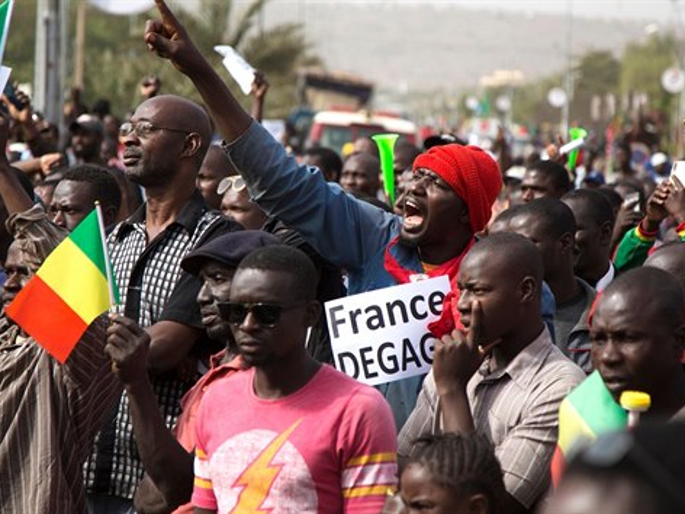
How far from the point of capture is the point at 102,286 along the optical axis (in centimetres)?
967

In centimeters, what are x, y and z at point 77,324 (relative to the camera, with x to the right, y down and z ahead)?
(-79, 20, 959)

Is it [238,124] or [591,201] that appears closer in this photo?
[238,124]

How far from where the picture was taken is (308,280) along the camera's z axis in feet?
29.2

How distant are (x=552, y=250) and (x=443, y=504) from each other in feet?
17.9

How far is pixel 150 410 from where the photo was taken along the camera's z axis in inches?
357

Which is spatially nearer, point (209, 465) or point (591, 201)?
point (209, 465)

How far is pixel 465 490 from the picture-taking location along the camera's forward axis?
7.35 m

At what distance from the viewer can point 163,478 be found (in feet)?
30.2

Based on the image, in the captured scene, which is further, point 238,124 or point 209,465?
point 238,124

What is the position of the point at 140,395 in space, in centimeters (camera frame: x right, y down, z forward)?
(-57, 39, 904)

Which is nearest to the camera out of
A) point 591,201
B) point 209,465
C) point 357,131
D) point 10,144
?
point 209,465

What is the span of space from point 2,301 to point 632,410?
13.0 ft

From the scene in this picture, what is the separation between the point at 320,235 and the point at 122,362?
1.82m

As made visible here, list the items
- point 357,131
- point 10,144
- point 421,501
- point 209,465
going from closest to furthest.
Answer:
point 421,501, point 209,465, point 10,144, point 357,131

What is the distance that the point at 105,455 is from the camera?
1087 cm

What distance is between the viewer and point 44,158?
69.2 ft

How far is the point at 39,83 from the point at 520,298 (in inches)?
1121

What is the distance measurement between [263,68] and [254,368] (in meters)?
70.7

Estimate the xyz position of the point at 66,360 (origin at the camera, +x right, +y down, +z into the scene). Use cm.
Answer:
(-87, 33, 1013)

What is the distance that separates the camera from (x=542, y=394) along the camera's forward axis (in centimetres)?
877

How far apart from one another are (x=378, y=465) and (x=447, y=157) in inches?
121

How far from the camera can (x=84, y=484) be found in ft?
35.4
